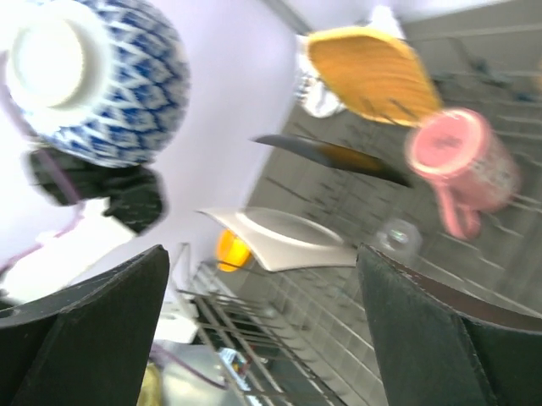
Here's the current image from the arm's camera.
Point (x=62, y=384) sits 7.2 centimeters from the camera.
Point (x=238, y=18) has a depth from the camera of 84.2 centimeters.
Along the camera's viewing axis, point (x=146, y=333) is 12.1 centimeters out.
Point (x=321, y=13) sits 85.6 centimeters from the camera.
